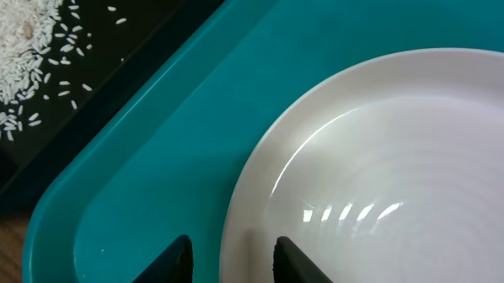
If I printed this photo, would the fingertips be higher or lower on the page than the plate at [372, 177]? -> Lower.
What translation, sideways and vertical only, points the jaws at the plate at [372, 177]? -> 6.7 centimeters to the right and 0.5 centimeters up.
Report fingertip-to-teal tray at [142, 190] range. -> Roughly 6.7 centimeters.
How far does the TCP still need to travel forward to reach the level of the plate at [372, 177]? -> Roughly 4.2 centimeters.
